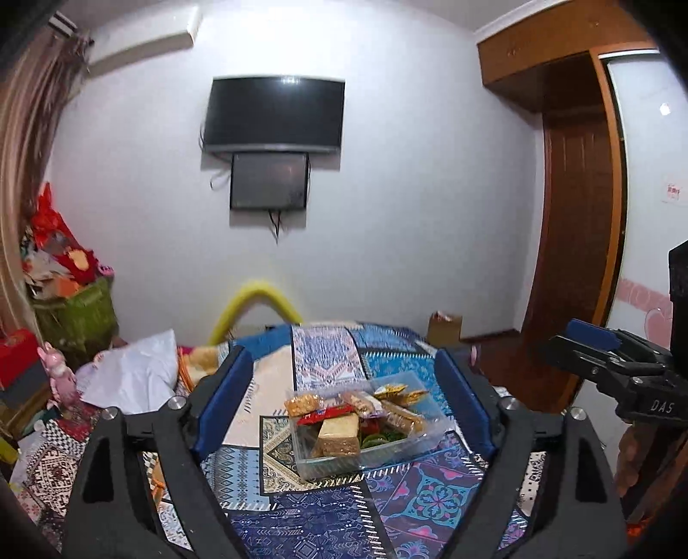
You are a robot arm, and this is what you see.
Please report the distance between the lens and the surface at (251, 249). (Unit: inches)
Approximately 53.5 in.

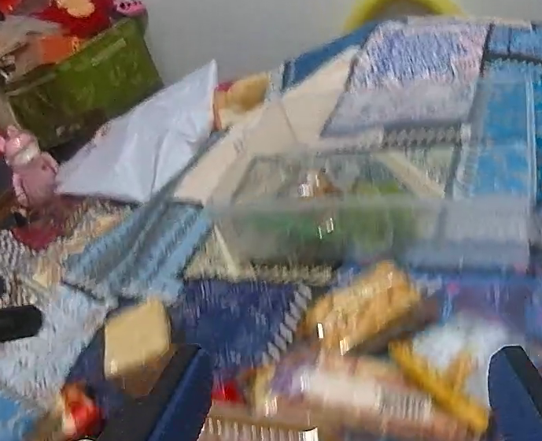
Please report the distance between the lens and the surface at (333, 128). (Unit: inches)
Approximately 21.7 in.

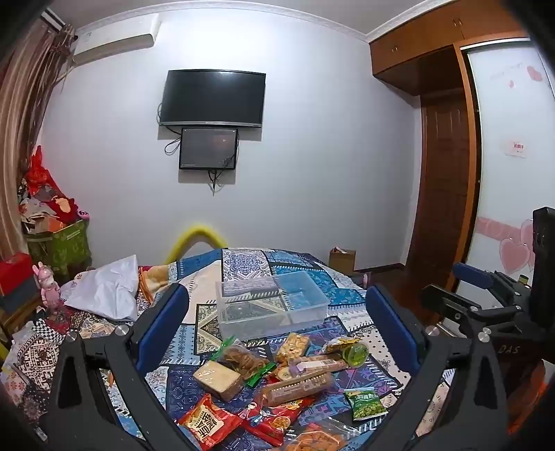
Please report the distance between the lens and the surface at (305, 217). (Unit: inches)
Approximately 67.3 in.

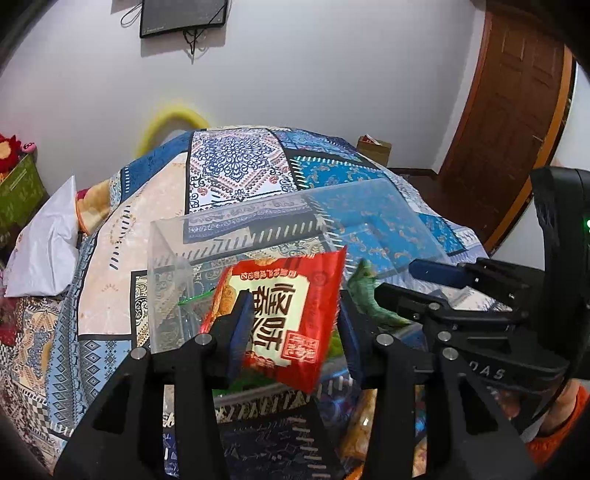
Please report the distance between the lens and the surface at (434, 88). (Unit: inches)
Approximately 47.2 in.

